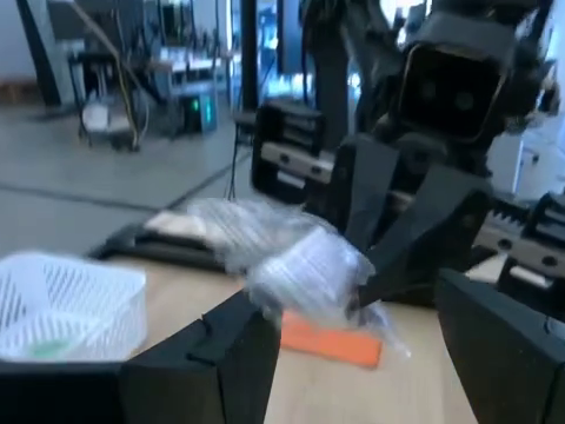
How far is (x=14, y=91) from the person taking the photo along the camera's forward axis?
5883 millimetres

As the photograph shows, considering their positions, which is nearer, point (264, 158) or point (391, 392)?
point (264, 158)

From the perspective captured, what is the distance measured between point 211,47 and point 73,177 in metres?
2.576

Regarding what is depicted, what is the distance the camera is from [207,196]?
3220 millimetres

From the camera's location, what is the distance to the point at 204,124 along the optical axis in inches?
194.28

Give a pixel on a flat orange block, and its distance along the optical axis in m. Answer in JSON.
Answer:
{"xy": [331, 342], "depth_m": 0.475}

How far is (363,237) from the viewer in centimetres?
14.4

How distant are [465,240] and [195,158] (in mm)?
4162

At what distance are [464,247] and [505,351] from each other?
10.1 cm

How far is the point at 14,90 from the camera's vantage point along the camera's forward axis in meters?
5.877

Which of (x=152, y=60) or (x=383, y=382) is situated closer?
(x=383, y=382)

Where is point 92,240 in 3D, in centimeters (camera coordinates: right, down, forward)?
(-119.4, 18.4, 253.8)

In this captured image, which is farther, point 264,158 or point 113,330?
point 113,330

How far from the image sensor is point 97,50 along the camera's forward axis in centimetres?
427.7

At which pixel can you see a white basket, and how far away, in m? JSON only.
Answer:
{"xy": [38, 307], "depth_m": 0.535}

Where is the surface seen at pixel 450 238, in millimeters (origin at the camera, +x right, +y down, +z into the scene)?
(73, 12, 159)

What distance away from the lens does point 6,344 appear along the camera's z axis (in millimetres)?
487

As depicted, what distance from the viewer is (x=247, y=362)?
0.242 feet

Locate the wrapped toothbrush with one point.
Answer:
[308, 271]

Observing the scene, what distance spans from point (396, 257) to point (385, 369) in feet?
1.152
